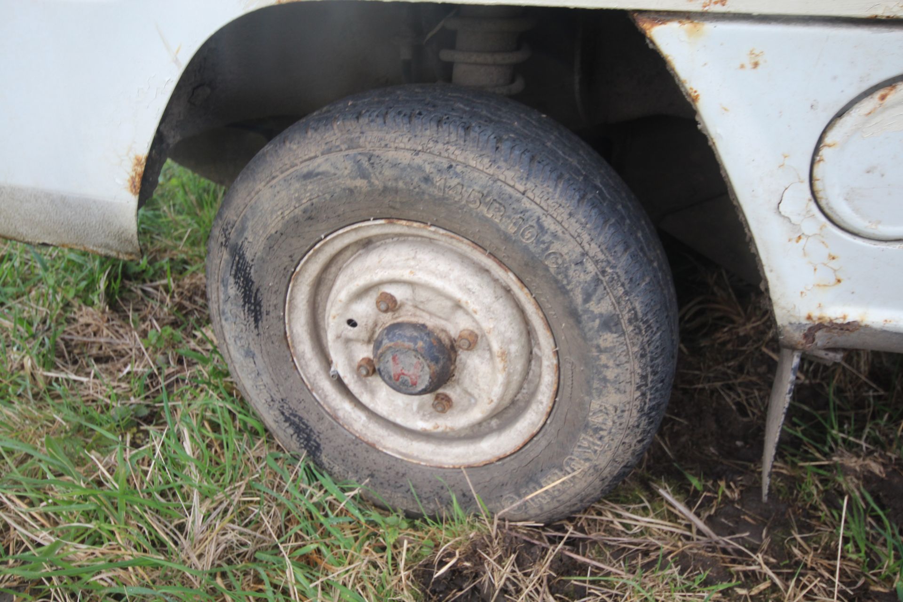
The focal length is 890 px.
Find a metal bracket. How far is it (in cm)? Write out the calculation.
Position in the image: (779, 411)
Opposite edges: (762, 499), (791, 349)
Apparent span = sqrt((791 - 762)^2 + (499 - 349)^2) = 153 px
Physical span: about 14.0 cm
Depth = focal length * physical span / apparent span = 890 * 14.0 / 153 = 81.4 cm
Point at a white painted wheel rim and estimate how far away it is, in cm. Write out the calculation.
Position in the image: (442, 304)
Opposite edges: (302, 261), (542, 421)
Apparent span = sqrt((542 - 302)^2 + (421 - 261)^2) = 288 px
Physical span: about 28.9 cm
Depth = focal length * physical span / apparent span = 890 * 28.9 / 288 = 89.3 cm
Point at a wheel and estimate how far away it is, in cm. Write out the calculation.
Position in the image: (445, 301)
Opposite edges: (232, 186), (658, 421)
Apparent span = sqrt((658 - 232)^2 + (421 - 186)^2) = 487 px
Physical span: about 46.6 cm
Depth = focal length * physical span / apparent span = 890 * 46.6 / 487 = 85.2 cm
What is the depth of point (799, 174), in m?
0.67
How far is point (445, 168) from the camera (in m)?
0.78
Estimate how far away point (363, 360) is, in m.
0.92
